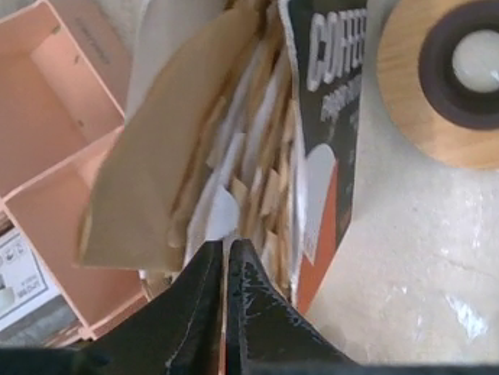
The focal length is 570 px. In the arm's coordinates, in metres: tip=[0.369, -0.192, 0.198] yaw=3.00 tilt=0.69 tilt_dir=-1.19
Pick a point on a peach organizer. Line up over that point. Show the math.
Peach organizer: at (25, 91)
Where the gripper would land: (291, 198)
Error right in the picture ≈ -0.200 m
Error up in the picture ≈ 0.016 m
Picture right, in the arm's axes = (cos(yaw), sin(yaw)) = (cos(3.00), sin(3.00)) = (-0.990, 0.141)
Picture up, in the arm's axes = (-sin(yaw), cos(yaw)) = (-0.141, -0.990)
Move = error right × picture right + error up × picture up = -0.200 × (-0.990, 0.141) + 0.016 × (-0.141, -0.990) = (0.196, -0.044) m
Target = tip + move = (0.369, -0.192) + (0.196, -0.044) = (0.565, -0.236) m
Distance to move = √(0.196² + (-0.044)²) = 0.201 m
Lined up already (within 0.02 m)? 0.201 ≥ 0.02, so no
